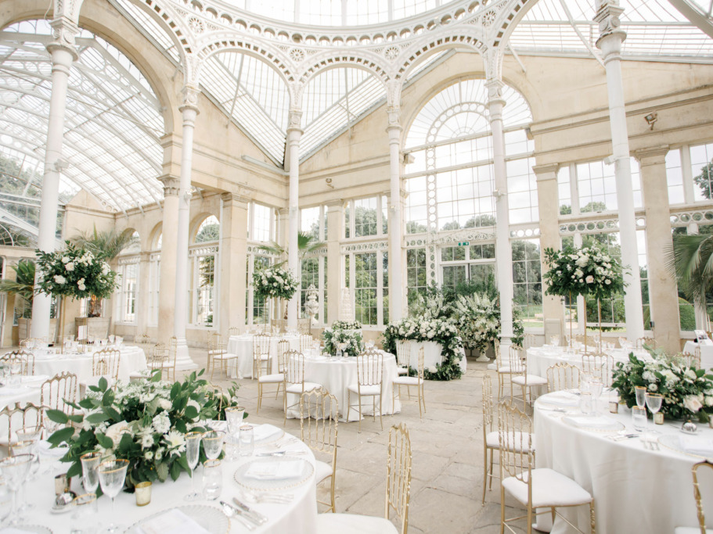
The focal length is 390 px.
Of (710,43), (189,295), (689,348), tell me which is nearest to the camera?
(689,348)

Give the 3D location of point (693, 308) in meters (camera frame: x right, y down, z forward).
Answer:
(7.87, 0.97, 9.13)

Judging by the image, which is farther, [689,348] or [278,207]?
[278,207]

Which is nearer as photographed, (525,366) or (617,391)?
(617,391)

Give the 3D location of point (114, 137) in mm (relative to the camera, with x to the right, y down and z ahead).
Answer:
(-9593, -5120, 15550)

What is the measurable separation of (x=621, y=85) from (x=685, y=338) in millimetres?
6008

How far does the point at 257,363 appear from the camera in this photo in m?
8.01

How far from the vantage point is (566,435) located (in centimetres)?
275

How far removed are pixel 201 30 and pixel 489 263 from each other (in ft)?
32.9

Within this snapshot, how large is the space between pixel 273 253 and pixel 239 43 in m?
7.14

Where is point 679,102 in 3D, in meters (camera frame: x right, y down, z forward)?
(7.78, -3.95, 9.42)

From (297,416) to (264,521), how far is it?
4371 mm

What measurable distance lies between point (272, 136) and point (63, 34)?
26.0ft

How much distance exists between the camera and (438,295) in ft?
38.8

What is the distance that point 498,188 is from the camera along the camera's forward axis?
30.5 feet

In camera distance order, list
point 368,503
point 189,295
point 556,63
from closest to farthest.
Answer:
point 368,503 < point 556,63 < point 189,295

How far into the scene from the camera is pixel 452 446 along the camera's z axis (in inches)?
179

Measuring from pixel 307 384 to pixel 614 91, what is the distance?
7.56 m

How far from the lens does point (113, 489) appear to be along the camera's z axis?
1.49 meters

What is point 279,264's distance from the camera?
1091 cm

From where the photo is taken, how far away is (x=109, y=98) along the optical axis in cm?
1319

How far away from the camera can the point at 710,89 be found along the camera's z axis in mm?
9125

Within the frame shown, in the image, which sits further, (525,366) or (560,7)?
(560,7)
